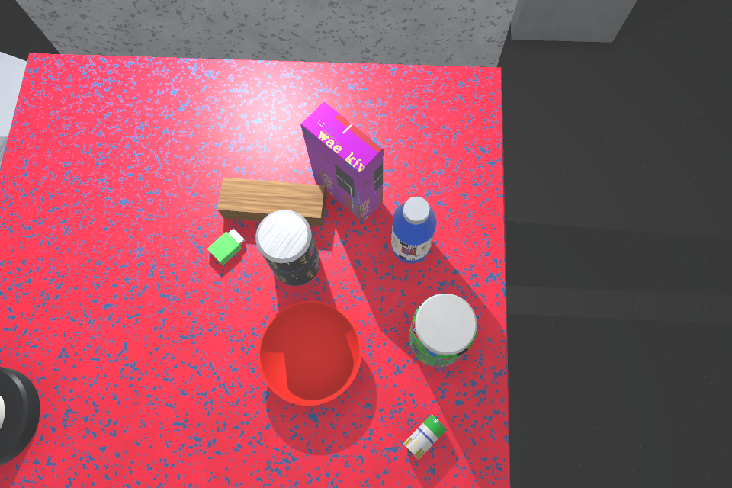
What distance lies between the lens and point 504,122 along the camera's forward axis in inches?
73.19

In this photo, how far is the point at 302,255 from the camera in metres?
0.708

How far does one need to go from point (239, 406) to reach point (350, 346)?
6.30 inches

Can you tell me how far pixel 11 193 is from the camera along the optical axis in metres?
0.867

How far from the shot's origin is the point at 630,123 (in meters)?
1.849

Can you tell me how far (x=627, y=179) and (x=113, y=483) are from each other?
1.584 metres

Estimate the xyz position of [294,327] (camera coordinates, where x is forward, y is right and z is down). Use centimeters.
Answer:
(79.1, -9.3, 10.9)

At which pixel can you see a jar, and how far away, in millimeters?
(442, 329), 680 millimeters

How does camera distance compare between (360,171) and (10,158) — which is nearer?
(360,171)

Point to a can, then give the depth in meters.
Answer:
[288, 247], 0.705 meters

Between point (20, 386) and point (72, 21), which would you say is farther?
point (72, 21)

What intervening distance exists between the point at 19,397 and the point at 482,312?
0.592 m

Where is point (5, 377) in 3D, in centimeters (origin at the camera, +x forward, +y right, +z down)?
(75.4, -44.9, 16.6)

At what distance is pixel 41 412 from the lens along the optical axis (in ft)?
2.538

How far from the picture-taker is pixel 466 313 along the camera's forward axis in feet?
2.249

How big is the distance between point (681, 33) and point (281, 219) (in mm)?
1777

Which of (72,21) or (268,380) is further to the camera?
(72,21)

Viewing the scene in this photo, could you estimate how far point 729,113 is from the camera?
1.851 metres

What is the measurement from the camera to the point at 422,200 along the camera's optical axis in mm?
702
